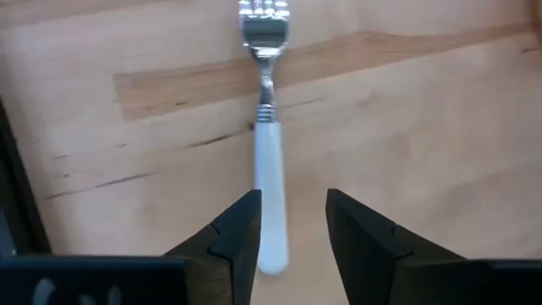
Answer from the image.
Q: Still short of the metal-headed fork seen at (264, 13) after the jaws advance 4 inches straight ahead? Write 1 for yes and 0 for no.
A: 0
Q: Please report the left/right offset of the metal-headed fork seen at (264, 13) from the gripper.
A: left: 1.4 centimetres
